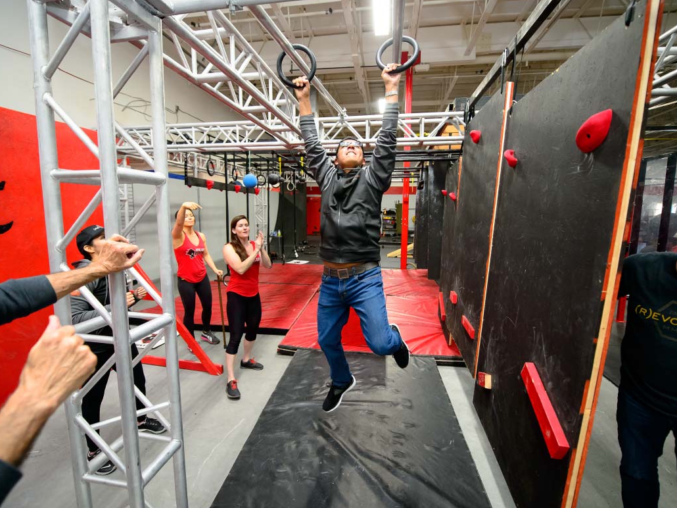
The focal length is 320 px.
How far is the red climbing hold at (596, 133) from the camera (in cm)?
126.6
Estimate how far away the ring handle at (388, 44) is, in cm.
187.2
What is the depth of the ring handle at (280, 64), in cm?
206.4
